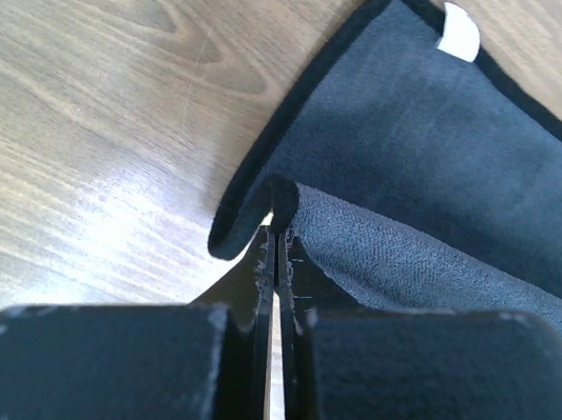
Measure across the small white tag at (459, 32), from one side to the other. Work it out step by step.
Real size ≈ 1.9 cm
Opposite edges: (444, 29), (479, 36)
Size in pixels = sqrt((479 - 444)^2 + (36 - 29)^2) = 36 px
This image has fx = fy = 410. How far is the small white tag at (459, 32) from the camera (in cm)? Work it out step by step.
Distance from the camera = focal length * real size / size in pixels = 410 * 1.9 / 36 = 21.6 cm
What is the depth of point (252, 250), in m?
0.116
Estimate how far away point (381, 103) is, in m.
0.214
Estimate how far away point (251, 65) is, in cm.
19.8
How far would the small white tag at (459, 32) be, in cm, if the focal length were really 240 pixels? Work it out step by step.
Distance from the camera = focal length * real size / size in pixels = 240 * 1.9 / 36 = 12.7 cm
